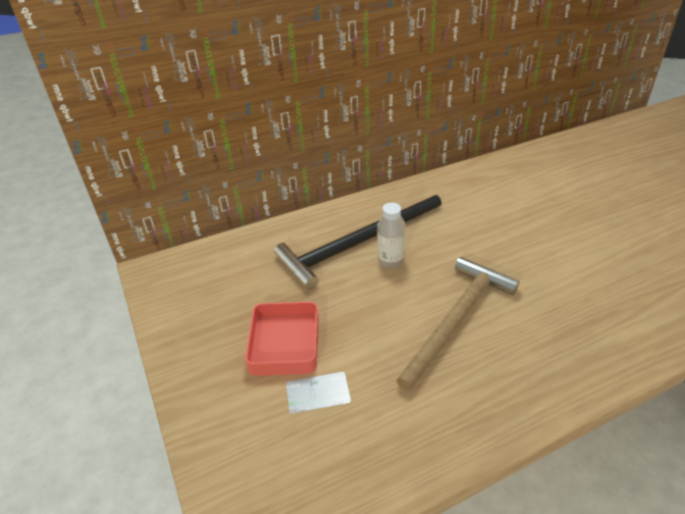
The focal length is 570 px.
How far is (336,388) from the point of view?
83.2 centimetres

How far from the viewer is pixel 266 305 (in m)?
0.928

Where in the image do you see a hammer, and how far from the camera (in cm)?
[456,316], 89.2 cm

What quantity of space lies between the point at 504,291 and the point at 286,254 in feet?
1.249

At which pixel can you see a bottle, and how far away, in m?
[390, 237], 0.969 m

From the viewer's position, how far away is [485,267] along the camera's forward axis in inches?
38.24

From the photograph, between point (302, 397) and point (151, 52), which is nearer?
point (302, 397)

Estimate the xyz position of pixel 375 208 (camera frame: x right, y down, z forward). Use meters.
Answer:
(0.067, -0.097, 1.151)

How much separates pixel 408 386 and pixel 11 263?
2.210 m

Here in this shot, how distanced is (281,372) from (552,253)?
0.537 metres

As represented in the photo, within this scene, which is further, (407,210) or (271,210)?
(271,210)

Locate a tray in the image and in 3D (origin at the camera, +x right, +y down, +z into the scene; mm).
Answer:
(282, 339), at (-92, 128, 903)

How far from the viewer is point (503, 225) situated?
109.4cm

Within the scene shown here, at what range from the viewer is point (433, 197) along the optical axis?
1.129m

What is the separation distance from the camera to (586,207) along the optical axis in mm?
1127

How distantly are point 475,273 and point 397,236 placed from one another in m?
0.150

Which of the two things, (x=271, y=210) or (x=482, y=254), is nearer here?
(x=482, y=254)

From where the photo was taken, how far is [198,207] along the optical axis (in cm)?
125.2

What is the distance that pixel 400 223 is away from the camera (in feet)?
3.163

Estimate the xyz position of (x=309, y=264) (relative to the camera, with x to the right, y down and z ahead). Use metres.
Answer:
(-0.058, 0.014, 1.013)

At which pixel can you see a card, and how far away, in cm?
(317, 392), 82.8 cm
